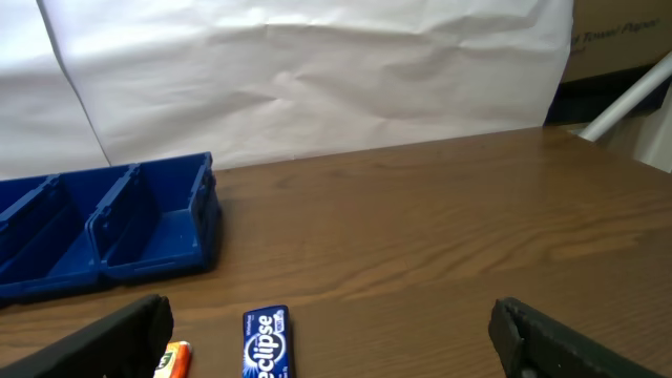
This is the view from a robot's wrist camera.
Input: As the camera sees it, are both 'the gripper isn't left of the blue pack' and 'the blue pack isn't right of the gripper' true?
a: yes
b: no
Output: a
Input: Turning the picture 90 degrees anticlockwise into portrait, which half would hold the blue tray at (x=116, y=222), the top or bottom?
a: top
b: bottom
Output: b
